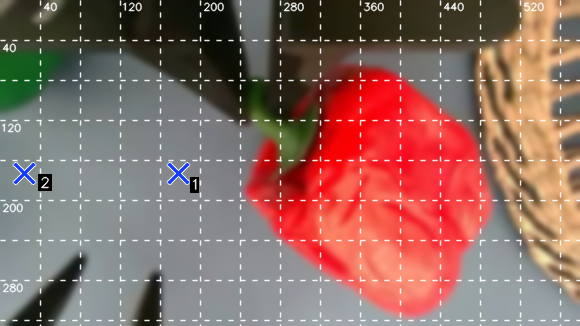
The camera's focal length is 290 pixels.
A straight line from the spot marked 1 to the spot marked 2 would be 85mm long.
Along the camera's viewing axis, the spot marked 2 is 155mm out.
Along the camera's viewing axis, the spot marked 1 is 150mm out.
